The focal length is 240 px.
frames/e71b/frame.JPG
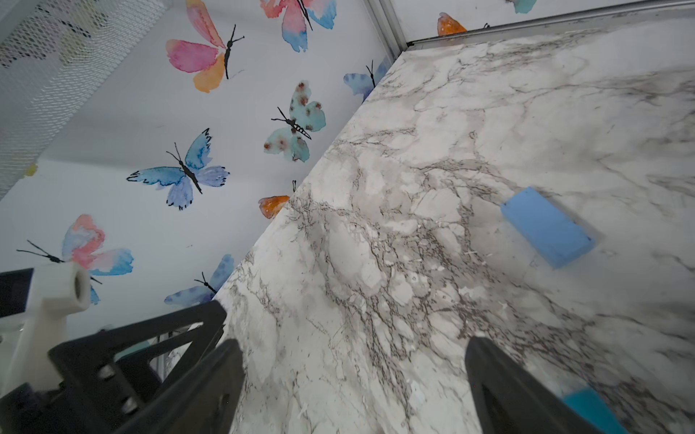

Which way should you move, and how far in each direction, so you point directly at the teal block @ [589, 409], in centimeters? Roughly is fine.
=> Right: 14cm and down: 7cm
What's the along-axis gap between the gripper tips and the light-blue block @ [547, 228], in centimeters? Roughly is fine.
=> 10cm
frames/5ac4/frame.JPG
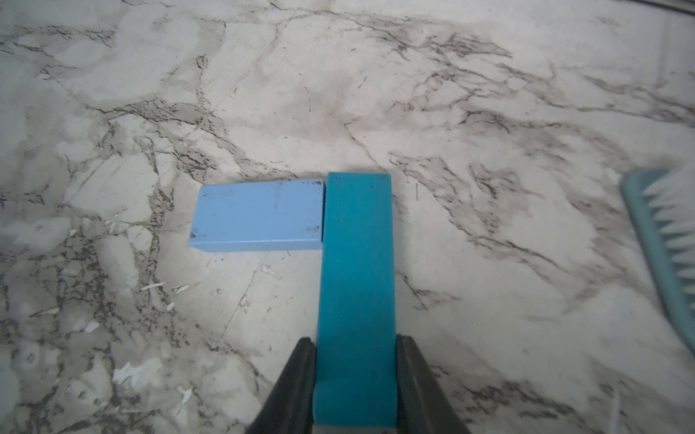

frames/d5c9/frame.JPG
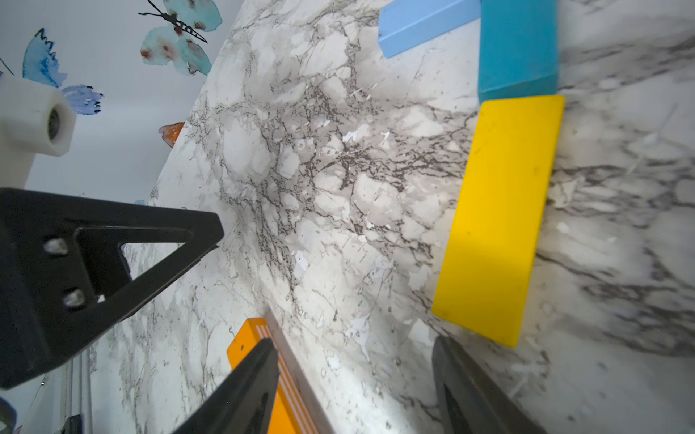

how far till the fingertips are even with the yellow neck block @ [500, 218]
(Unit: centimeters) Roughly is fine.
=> 2cm
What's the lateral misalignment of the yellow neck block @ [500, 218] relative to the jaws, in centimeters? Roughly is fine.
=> Right: 6cm
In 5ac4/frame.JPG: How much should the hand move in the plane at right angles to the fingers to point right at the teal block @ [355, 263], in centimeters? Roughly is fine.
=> Right: 0cm and up: 3cm
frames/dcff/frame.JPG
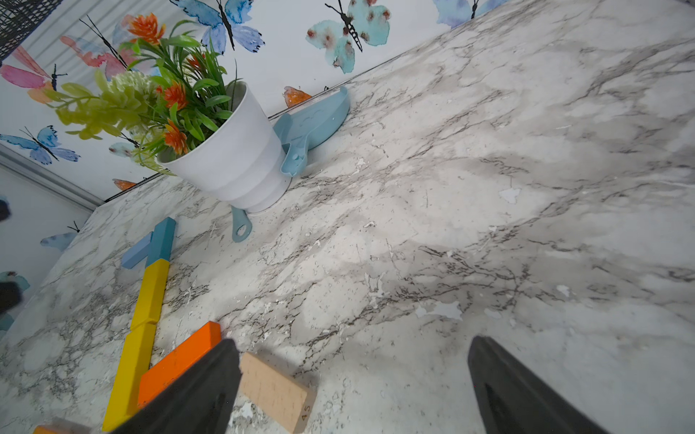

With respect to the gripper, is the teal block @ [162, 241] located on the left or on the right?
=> Left
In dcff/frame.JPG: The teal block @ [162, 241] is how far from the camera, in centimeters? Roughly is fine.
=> 38cm
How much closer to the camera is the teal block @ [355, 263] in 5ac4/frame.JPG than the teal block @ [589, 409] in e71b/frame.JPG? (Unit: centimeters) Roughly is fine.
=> 4cm
